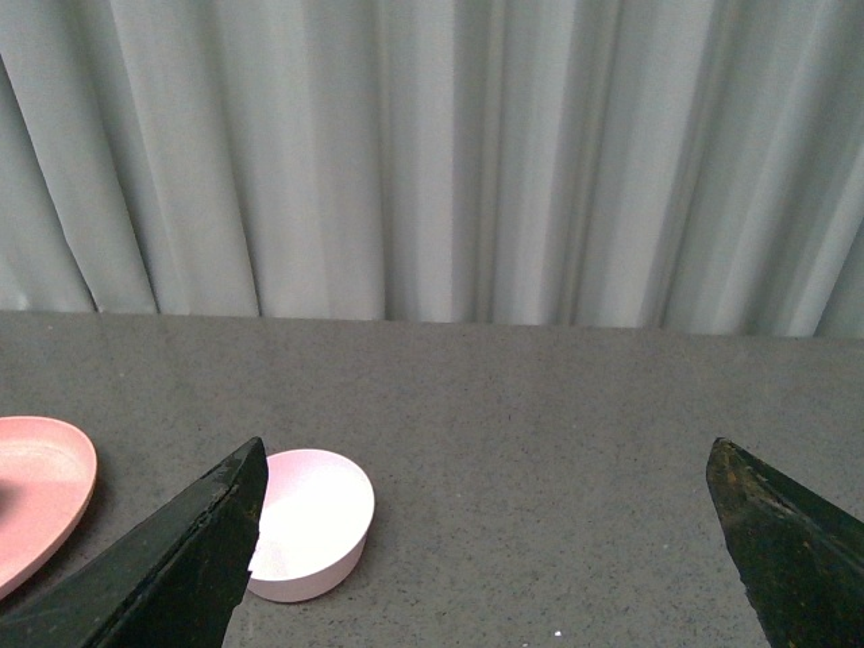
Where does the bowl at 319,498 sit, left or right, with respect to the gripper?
Left

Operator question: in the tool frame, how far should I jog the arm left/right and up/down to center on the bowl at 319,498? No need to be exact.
Left by 0.11 m, down by 0.29 m

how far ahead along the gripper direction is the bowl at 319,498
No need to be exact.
Approximately 0.25 m

